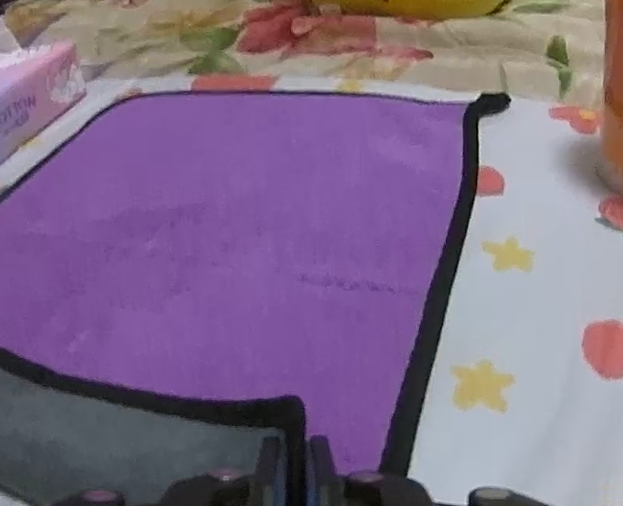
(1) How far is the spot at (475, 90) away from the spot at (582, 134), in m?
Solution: 0.119 meters.
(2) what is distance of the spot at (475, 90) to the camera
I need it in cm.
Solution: 44.8 centimeters.
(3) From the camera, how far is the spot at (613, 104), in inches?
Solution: 11.1 inches.
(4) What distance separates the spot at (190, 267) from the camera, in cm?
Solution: 27.3 centimeters.
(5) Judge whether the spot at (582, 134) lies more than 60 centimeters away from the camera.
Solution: Nope.
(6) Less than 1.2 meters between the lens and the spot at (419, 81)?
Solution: Yep.
